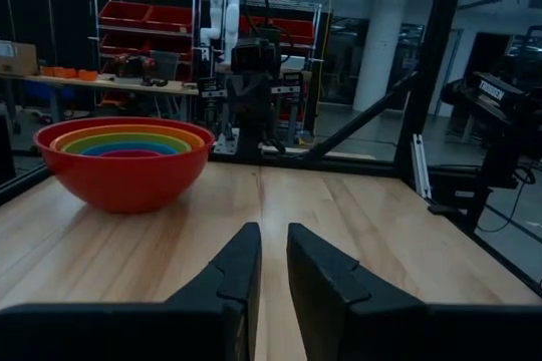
For the red bowl, is its width over 0.3 m?
Answer:
no
What's the distance from my viewpoint to the red bowl, in m? A rough figure will do.
Answer:
That's 0.42 m.
